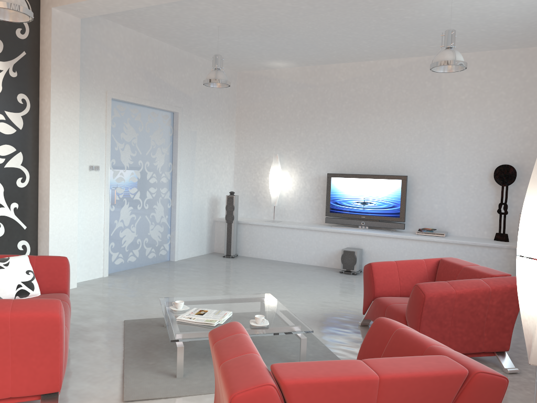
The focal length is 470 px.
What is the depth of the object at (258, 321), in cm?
371.7
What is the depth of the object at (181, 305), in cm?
404.7
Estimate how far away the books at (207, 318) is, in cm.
383.1
